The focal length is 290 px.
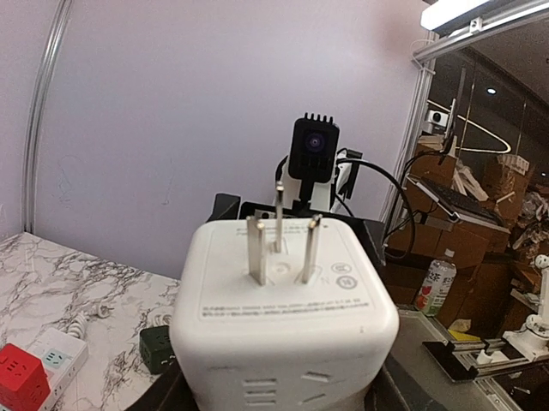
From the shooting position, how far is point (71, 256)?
0.615m

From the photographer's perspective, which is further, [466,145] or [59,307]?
[466,145]

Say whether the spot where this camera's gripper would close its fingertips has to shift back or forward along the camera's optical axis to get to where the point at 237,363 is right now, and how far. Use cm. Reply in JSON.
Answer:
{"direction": "back", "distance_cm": 3.5}

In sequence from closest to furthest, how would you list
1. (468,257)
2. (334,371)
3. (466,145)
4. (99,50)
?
1. (334,371)
2. (99,50)
3. (468,257)
4. (466,145)

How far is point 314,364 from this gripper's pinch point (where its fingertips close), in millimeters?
38

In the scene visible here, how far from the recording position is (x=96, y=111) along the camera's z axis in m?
0.623

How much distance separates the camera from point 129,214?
2.271 feet

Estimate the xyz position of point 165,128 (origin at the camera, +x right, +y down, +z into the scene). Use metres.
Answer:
(-0.282, -0.203, 0.655)

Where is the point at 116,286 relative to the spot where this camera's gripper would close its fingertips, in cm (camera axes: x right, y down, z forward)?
(-37.2, 11.7, 47.8)

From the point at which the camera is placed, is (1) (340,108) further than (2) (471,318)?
No

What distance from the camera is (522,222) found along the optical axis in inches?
90.03

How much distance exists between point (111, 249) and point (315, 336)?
808 mm

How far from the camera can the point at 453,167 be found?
204.5cm

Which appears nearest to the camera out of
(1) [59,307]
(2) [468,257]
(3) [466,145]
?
(1) [59,307]

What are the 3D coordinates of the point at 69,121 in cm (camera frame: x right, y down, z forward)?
(-56.9, -24.5, 61.8)

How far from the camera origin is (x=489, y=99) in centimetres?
237.8

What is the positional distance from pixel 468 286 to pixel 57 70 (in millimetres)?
3072

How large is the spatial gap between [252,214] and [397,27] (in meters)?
0.730

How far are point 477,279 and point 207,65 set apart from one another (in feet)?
8.936

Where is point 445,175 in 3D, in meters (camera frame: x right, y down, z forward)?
(1.318, -0.282, 2.045)

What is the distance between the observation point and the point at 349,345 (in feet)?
0.193

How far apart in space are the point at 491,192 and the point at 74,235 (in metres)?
3.033

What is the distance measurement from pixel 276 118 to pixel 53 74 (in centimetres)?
65.5

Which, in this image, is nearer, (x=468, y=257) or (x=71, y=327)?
(x=71, y=327)

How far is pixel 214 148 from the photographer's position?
2.228ft

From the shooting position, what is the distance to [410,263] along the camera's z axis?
2.015 meters

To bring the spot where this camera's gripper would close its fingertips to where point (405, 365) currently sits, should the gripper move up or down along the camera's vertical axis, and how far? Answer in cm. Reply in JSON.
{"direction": "down", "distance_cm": 28.8}
